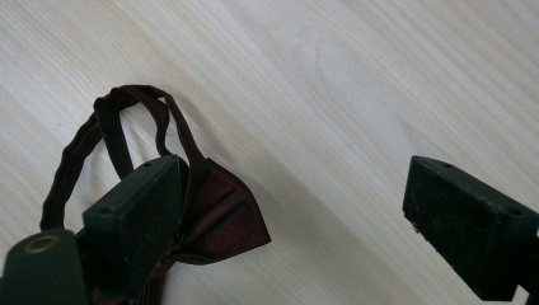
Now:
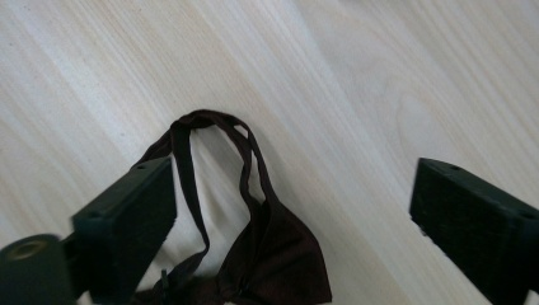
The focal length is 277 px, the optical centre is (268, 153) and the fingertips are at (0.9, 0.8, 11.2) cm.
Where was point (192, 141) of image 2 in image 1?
[124, 119]
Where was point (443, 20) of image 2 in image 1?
out of view
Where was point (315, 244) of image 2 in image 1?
[247, 193]
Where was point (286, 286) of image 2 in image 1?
[224, 236]
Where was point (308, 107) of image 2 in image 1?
[228, 69]
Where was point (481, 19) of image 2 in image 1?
out of view
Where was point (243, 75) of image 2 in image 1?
[162, 51]
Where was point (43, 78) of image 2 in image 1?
out of view
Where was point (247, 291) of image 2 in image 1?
[186, 246]
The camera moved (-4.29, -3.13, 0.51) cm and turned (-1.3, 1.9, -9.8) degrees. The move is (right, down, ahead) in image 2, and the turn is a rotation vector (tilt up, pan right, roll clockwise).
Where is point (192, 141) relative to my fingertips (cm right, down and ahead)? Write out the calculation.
Match in image 1: (124, 119)
Lens distortion: small
Without the rotation = (124, 119) rotated by (1.3, -1.9, 9.8) degrees = (120, 87)
Shift in x = 120 - 192 = -72 px
Pixels from centre = 120 - 268 = -148 px
Depth = (focal length * move right - pixels from centre * move ahead) / shift = (277 * (-4.29) - (-148) * 0.51) / (-72) = (-1188.33 - (-75.48)) / (-72) = -1112.85 / (-72) = 15.5 cm
Right of the camera = (x - centre x) * depth / focal length = (192 - 268) * 15.5 / 277 = -4.3 cm
Down from the camera = (y - centre y) * depth / focal length = (141 - 153) * 15.5 / 277 = -0.7 cm
From the fingertips = (right, down, depth) - fingertips = (-4.3, -0.7, 15.5) - (0.9, 0.8, 11.2) = (-5.2, -1.5, 4.3) cm
Between the fingers? no
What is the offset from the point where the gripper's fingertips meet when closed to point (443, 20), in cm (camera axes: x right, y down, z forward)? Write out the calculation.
Match in image 1: out of view, so can't triangulate
Depth: about 16.4 cm
Right of the camera = (x - centre x) * depth / focal length = (443 - 268) * 16.4 / 277 = 10.4 cm
Down from the camera = (y - centre y) * depth / focal length = (20 - 153) * 16.4 / 277 = -7.9 cm
From the fingertips = (right, down, depth) - fingertips = (10.4, -7.9, 16.4) - (0.9, 0.8, 11.2) = (9.5, -8.7, 5.2) cm
Between the fingers? no
